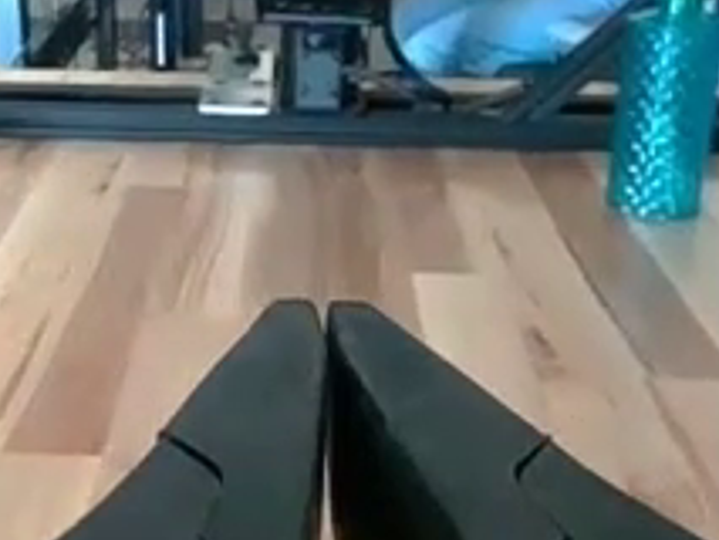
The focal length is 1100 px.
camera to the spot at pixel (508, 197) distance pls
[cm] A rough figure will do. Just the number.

68

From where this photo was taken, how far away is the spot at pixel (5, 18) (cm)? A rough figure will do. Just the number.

178

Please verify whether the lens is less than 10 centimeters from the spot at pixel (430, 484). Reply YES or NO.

YES

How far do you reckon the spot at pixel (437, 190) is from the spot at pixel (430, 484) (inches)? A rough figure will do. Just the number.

25

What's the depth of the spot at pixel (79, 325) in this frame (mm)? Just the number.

502

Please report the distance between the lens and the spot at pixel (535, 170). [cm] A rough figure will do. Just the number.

73

